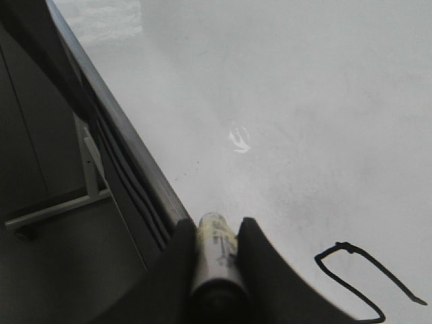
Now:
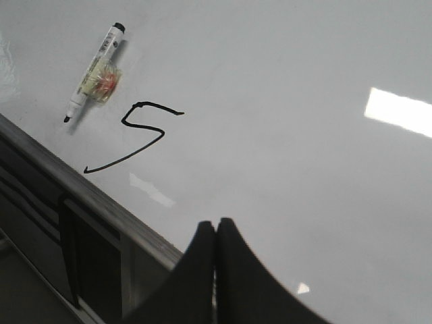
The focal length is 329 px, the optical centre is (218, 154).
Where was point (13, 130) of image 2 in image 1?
[167, 192]
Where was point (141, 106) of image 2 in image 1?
[350, 252]
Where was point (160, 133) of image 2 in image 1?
[377, 315]
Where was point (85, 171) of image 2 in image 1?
hidden
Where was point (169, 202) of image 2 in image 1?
out of view
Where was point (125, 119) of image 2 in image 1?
[322, 259]
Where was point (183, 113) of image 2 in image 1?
[424, 302]
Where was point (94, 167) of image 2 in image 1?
hidden
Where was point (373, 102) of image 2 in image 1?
out of view
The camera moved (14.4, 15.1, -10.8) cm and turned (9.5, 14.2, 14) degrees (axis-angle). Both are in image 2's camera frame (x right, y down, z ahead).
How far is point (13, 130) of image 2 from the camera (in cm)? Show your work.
Same point in image 1: (167, 192)
Lens distortion: small
Without the rotation = (167, 192) rotated by (-9.5, -14.2, -14) degrees = (95, 277)
Disparity in y = 277 − 130 = 147 px
Pixels from centre = 277 − 154 = 123 px
Depth = (focal length × move down − pixels from centre × move ahead) ÷ disparity = (329 × 15.1 − 123 × (-10.8)) ÷ 147 = (4967.9 − (-1328.4)) ÷ 147 = 6296.3 ÷ 147 = 42.8 cm
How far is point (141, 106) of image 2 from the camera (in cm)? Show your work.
Same point in image 1: (350, 252)
Lens distortion: small
Without the rotation = (350, 252) rotated by (-9.5, -14.2, -14) degrees = (293, 279)
Disparity in y = 279 − 106 = 173 px
Pixels from centre = 279 − 154 = 125 px
Depth = (focal length × move down − pixels from centre × move ahead) ÷ disparity = (329 × 15.1 − 125 × (-10.8)) ÷ 173 = (4967.9 − (-1350)) ÷ 173 = 6317.9 ÷ 173 = 36.5 cm
